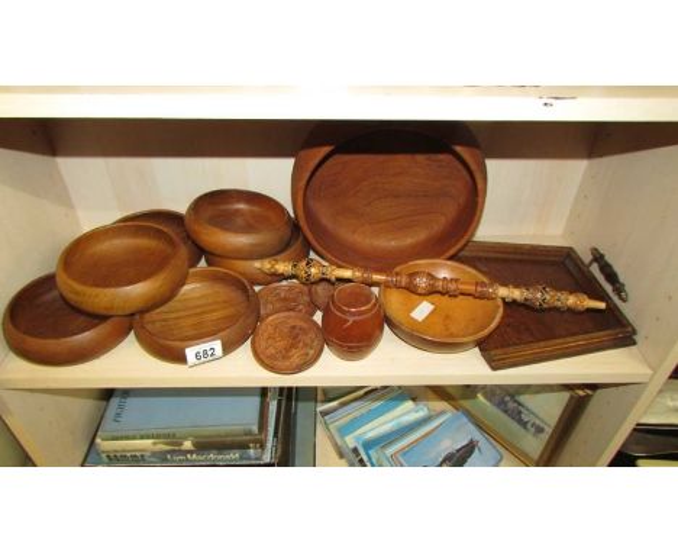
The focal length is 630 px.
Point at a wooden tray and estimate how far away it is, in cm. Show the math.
Location: (546, 325)
Endpoints: (461, 251), (629, 345)
Size in the image = √((629 − 461)² + (345 − 251)²) = 193 px
Actual size ≈ 24.0 cm
Distance = focal length × actual size / size in the image = 630 × 24.0 / 193 = 78.3 cm
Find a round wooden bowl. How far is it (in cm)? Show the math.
Location: (388, 192)
Endpoints: (293, 199), (486, 184)
Size in the image = √((486 − 293)² + (199 − 184)²) = 194 px
Actual size ≈ 26.0 cm
Distance = focal length × actual size / size in the image = 630 × 26.0 / 194 = 84.4 cm
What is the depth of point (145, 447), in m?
0.879
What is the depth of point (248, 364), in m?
0.744
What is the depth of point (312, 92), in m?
0.574
